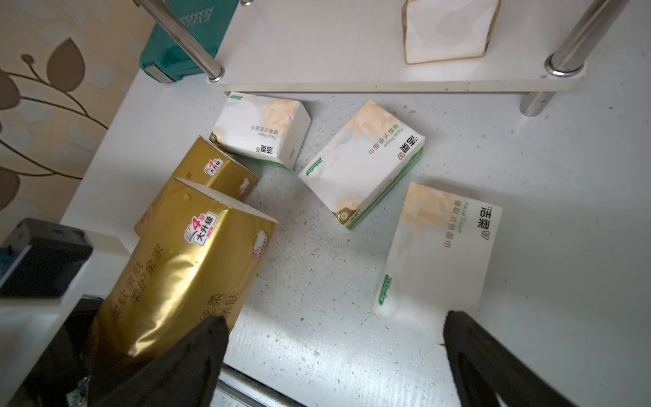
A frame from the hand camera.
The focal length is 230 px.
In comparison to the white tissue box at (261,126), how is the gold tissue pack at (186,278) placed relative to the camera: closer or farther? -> Closer.
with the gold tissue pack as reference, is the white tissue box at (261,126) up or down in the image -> Up.
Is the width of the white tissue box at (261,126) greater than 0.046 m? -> Yes.
